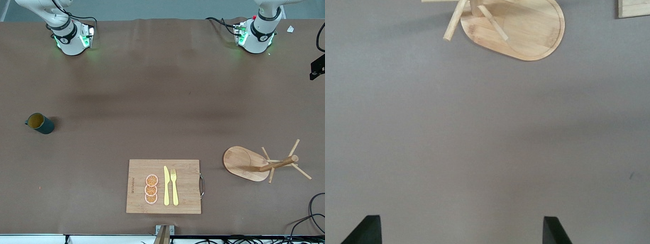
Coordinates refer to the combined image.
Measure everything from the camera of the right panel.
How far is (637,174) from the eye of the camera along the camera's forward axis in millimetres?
659

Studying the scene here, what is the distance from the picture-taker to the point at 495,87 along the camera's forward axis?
0.61 metres

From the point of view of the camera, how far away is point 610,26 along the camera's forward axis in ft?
1.94

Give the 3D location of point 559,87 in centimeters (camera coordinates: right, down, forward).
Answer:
(15.9, -7.6, 61.4)

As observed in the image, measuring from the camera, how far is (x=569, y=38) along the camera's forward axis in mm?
594

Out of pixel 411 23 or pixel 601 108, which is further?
pixel 601 108

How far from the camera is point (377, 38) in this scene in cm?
58.2

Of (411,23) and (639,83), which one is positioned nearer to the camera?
(411,23)

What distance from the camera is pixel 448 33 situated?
334 mm

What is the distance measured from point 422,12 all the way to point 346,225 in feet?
1.77

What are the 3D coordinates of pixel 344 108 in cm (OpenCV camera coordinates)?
(-32.2, -3.1, 60.8)

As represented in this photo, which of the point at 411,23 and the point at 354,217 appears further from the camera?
the point at 354,217

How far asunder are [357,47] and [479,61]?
0.26 m

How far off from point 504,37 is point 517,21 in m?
0.10

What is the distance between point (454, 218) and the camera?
2.195 ft

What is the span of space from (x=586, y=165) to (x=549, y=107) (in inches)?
6.57

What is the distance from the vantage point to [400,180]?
64.5 cm
